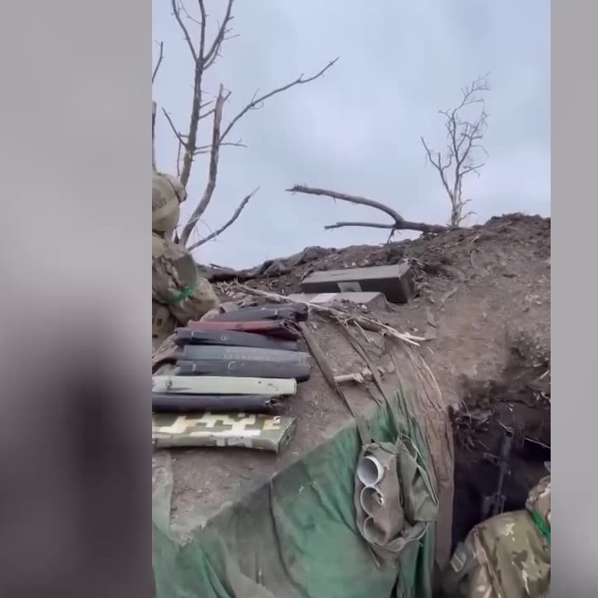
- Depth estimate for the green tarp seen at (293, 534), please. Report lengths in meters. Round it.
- Somewhere near 2.1 metres.
